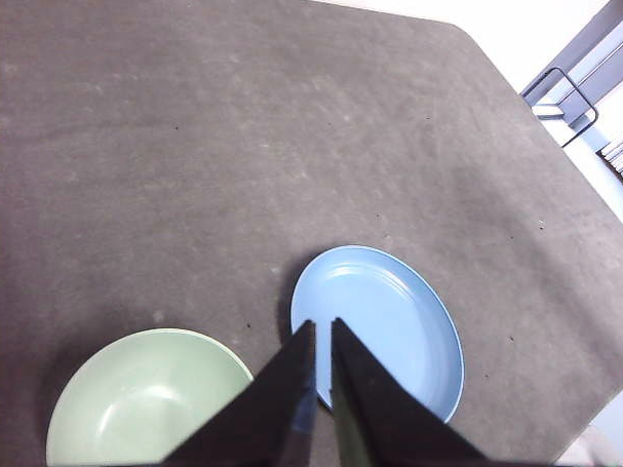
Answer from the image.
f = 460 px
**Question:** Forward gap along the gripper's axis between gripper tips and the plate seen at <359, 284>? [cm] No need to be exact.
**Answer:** 35 cm

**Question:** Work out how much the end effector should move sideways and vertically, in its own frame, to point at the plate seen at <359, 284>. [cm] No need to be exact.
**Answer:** right 4 cm, down 17 cm

